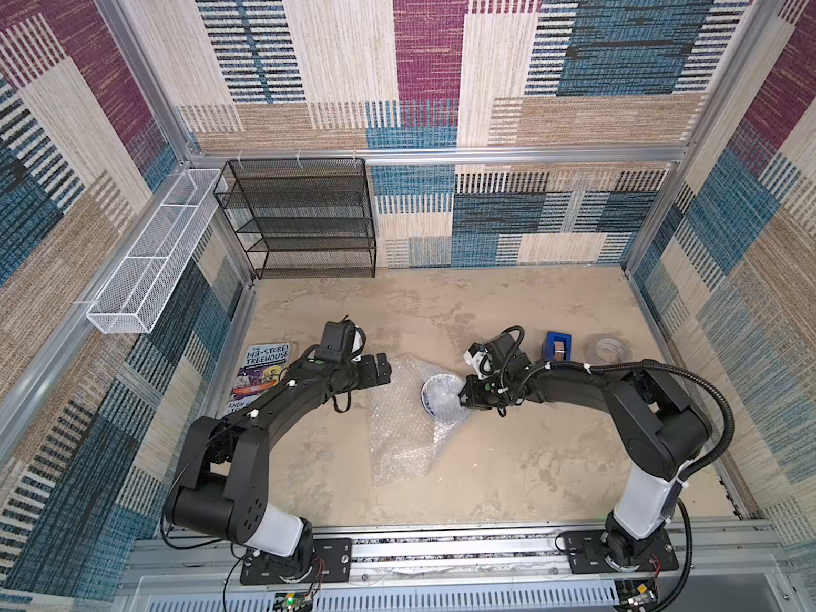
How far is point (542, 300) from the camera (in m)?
1.162
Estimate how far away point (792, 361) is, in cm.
72.1
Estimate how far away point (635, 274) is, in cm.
125.2
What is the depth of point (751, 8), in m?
0.756
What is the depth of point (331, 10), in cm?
73.4
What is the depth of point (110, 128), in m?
0.731
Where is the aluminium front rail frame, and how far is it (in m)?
(487, 567), 0.746 m
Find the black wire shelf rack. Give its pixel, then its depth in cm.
(293, 217), 112.1 cm
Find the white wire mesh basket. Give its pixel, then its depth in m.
(134, 296), 0.719 m
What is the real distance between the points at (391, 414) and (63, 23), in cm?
90.7
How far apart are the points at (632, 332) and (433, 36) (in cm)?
87.5
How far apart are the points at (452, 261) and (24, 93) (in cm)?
96.6
